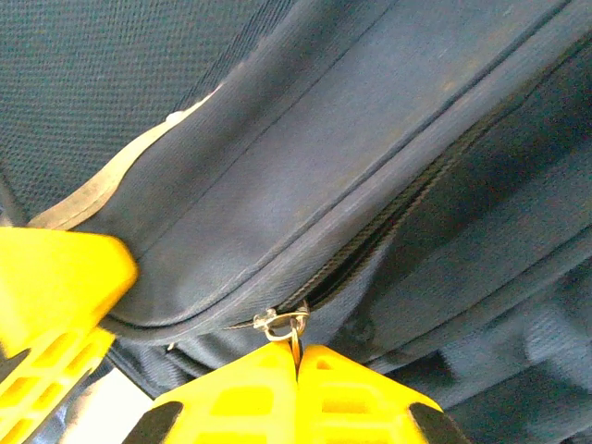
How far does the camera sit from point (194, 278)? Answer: 0.088 meters
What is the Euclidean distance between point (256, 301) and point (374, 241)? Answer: 0.031 meters
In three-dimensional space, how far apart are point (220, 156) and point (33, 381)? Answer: 0.070 meters
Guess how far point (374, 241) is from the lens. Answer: 0.087 meters
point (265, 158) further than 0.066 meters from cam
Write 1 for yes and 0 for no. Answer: 1
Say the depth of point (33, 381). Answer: 0.086 meters
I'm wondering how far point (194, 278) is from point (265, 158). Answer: 0.034 meters
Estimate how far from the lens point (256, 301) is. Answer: 0.082 meters
